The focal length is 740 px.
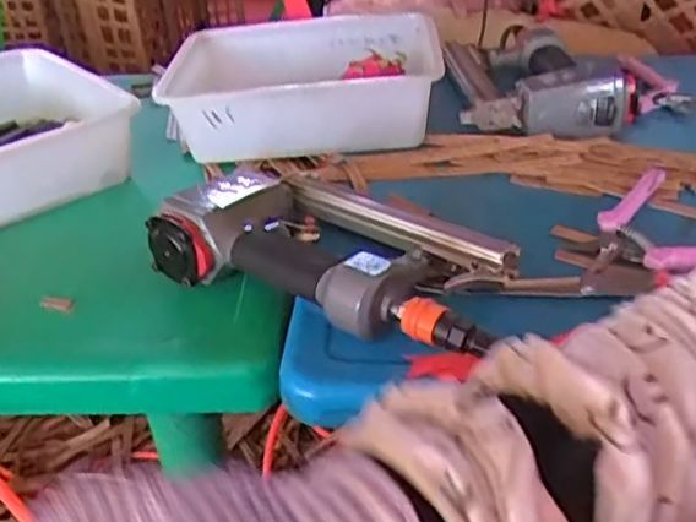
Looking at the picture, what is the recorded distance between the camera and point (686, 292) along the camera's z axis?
10.78 inches

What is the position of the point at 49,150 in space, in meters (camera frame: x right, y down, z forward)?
(-0.268, -0.100, 0.668)

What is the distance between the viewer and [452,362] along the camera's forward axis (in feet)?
1.48

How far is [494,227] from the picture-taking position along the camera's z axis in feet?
1.94

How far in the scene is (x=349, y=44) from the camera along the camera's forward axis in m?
0.82

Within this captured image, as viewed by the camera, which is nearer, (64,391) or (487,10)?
(64,391)

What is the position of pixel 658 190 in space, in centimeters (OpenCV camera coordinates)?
(25.2, -5.7, 60.3)

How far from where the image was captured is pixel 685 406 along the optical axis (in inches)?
9.54

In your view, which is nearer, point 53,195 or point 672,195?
point 672,195

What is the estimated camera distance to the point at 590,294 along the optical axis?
0.52 metres

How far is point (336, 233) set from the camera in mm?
583

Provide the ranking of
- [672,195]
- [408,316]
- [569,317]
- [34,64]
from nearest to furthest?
[408,316] < [569,317] < [672,195] < [34,64]

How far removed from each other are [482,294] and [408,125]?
9.15 inches

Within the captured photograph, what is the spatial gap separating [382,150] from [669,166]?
25.2 cm

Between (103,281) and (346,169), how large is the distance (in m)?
0.23

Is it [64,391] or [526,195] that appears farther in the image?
[526,195]

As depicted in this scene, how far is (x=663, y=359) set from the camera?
0.813ft

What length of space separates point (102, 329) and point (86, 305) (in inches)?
1.24

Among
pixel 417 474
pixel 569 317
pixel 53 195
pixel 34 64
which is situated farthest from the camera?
pixel 34 64

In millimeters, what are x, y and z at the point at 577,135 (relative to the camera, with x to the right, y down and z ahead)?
(212, -116, 685)

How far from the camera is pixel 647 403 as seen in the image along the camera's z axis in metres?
0.24

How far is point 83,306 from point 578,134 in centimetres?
45.5

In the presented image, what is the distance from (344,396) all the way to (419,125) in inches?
12.57
